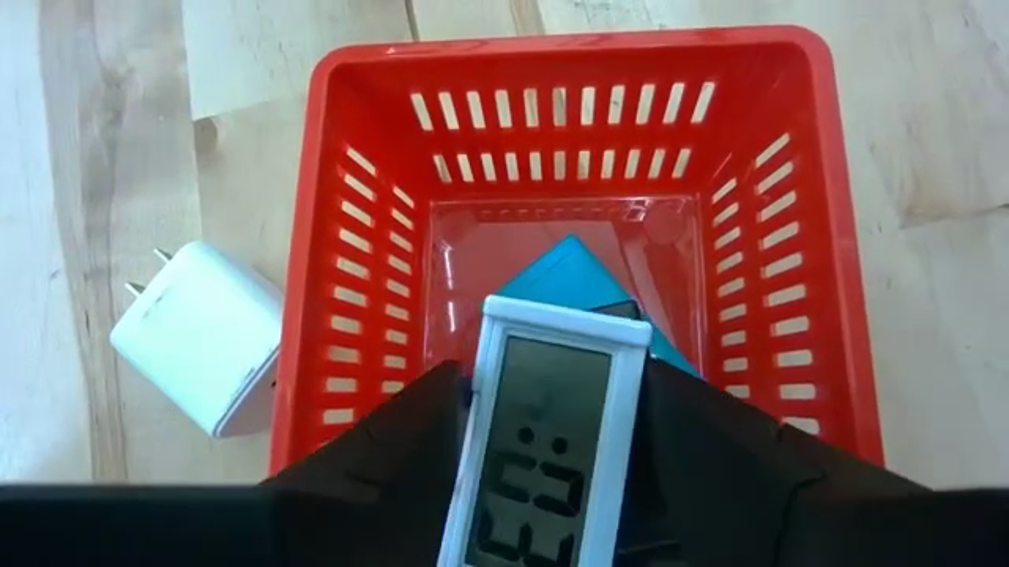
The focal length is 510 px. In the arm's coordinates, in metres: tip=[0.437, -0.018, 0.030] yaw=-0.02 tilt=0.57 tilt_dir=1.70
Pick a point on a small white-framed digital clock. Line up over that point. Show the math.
Small white-framed digital clock: at (543, 441)
Spot straight below the gripper: (556, 376)
Error right in the image ≈ -0.003 m
Error up in the image ≈ -0.013 m
Image right, in the arm's axes = (cos(yaw), sin(yaw)) = (cos(-0.02), sin(-0.02)) = (1.000, -0.020)
Image up, in the arm's axes = (-sin(yaw), cos(yaw)) = (0.020, 1.000)
Move = error right × image right + error up × image up = -0.003 × (1.000, -0.020) + (-0.013) × (0.020, 1.000) = (-0.003, -0.013) m
Goal = tip + move = (0.437, -0.018) + (-0.003, -0.013) = (0.434, -0.031) m
Length of the move = √((-0.003)² + (-0.013)²) = 0.013 m
Lined up before moving (within 0.02 m)? 0.013 < 0.02, so yes
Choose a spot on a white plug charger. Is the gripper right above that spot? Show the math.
White plug charger: at (199, 355)
Spot straight below the gripper: (556, 376)
Error right in the image ≈ -0.094 m
Error up in the image ≈ 0.007 m
Image right, in the arm's axes = (cos(yaw), sin(yaw)) = (cos(-0.02), sin(-0.02)) = (1.000, -0.020)
Image up, in the arm's axes = (-sin(yaw), cos(yaw)) = (0.020, 1.000)
Move = error right × image right + error up × image up = -0.094 × (1.000, -0.020) + 0.007 × (0.020, 1.000) = (-0.094, 0.009) m
Goal = tip + move = (0.437, -0.018) + (-0.094, 0.009) = (0.343, -0.009) m
Length of the move = √((-0.094)² + 0.009²) = 0.094 m
Lined up (within 0.02 m)? 0.094 ≥ 0.02, so no
